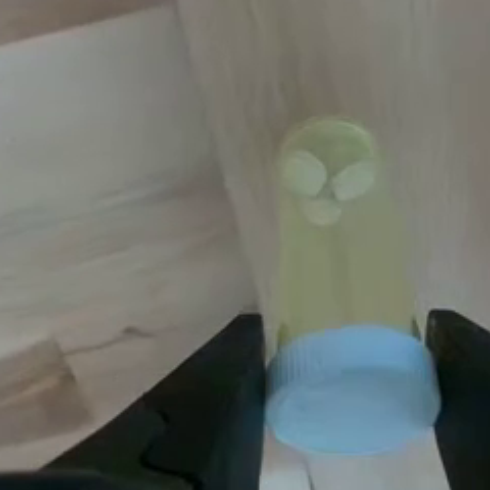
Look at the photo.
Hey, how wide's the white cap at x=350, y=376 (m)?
0.024 m.
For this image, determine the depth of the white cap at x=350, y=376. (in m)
0.091 m.
